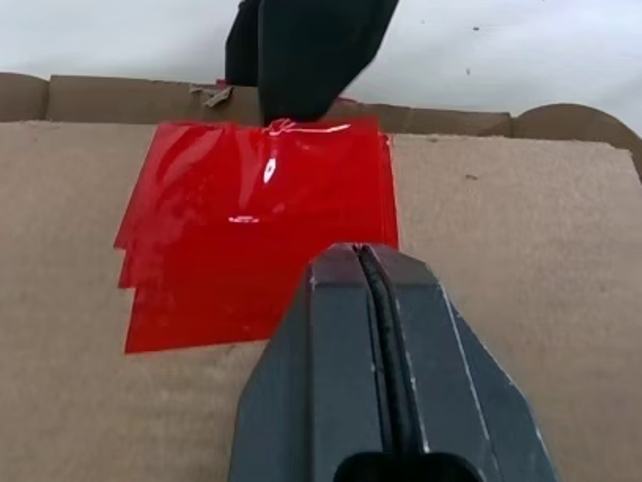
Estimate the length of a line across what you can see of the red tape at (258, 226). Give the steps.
Physical size ≈ 5.2 cm
Edges: (115, 241), (395, 213)
Apparent size = √((395 − 115)² + (241 − 213)²) = 281 px
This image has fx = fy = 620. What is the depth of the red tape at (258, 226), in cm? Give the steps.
Depth = focal length × physical size ÷ apparent size = 620 × 5.2 ÷ 281 = 11.5 cm
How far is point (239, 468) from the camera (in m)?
0.06
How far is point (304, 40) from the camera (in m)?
0.13
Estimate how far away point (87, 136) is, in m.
0.13
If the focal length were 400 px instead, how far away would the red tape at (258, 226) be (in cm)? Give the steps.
Depth = focal length × physical size ÷ apparent size = 400 × 5.2 ÷ 281 = 7.4 cm
